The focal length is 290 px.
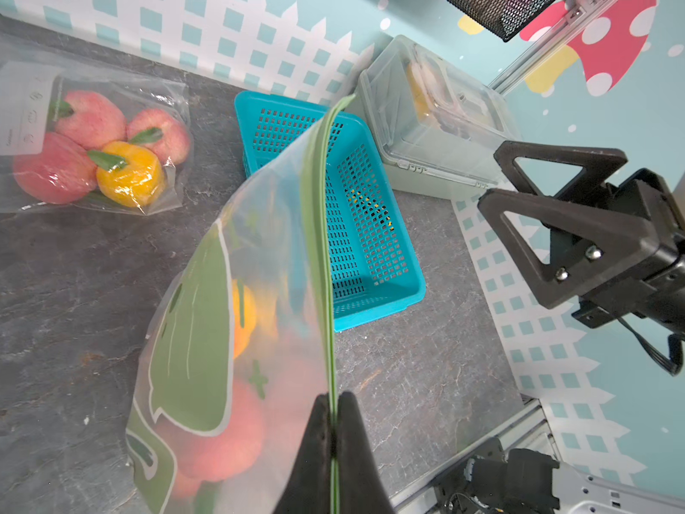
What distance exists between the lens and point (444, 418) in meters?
0.550

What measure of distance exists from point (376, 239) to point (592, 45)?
62.5 cm

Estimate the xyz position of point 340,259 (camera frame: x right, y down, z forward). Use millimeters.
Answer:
(-4, 3, 543)

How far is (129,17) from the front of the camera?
443 mm

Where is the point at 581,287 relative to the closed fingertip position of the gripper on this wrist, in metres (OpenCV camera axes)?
(0.141, -0.032, 0.074)

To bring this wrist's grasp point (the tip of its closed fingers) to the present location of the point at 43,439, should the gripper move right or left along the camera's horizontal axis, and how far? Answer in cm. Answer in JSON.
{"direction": "left", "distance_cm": 28.5}

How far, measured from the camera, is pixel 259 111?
1.455 ft

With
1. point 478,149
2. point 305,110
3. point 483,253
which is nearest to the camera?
point 305,110

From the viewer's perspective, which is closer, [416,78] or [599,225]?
[599,225]

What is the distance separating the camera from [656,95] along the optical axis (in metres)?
0.557

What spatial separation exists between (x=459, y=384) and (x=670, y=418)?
37.3 centimetres

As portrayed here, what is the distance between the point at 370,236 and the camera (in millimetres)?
557

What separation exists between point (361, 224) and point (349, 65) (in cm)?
34.6

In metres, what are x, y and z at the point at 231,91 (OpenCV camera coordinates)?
(-0.216, -0.303, 0.544)

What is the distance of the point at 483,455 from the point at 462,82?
0.699m

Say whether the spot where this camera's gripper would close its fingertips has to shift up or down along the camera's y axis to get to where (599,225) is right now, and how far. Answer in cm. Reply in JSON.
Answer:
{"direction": "up", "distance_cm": 6.4}

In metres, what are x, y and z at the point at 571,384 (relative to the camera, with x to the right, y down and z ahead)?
(0.521, 0.270, 0.681)

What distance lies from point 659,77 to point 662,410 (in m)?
0.589

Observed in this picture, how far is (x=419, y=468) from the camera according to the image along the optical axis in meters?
0.485

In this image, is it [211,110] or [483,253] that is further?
[483,253]

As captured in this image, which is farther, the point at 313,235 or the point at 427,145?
the point at 427,145

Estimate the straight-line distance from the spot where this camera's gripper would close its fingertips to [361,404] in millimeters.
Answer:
410

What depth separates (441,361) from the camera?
0.598m

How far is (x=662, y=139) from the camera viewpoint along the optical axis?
0.552 m

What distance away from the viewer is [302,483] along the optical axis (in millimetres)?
63

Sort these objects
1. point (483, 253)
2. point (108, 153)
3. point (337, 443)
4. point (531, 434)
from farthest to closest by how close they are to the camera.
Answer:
1. point (483, 253)
2. point (531, 434)
3. point (108, 153)
4. point (337, 443)

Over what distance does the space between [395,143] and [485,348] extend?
48.7cm
